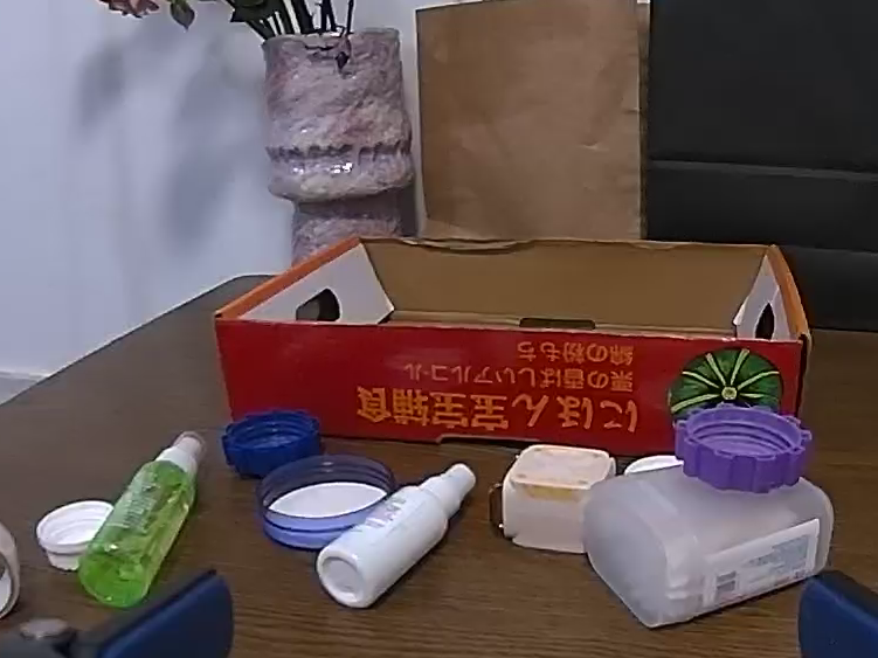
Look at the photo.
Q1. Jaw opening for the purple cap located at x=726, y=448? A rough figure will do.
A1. 5cm

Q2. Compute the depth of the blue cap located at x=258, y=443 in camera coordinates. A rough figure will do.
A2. 47cm

